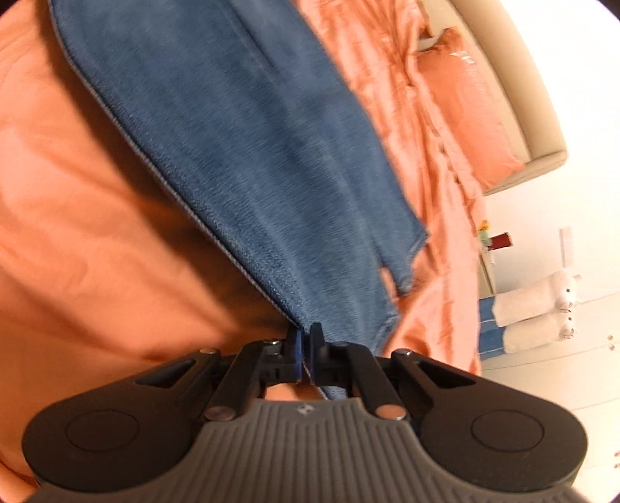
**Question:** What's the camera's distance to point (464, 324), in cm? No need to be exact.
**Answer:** About 49 cm.

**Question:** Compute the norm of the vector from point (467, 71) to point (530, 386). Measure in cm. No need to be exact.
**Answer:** About 197 cm.

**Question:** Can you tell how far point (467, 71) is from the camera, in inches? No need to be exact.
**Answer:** About 31 in.

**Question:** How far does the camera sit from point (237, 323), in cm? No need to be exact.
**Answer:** About 17 cm.

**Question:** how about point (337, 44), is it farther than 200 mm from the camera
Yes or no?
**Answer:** Yes.

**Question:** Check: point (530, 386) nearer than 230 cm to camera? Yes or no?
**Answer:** Yes.

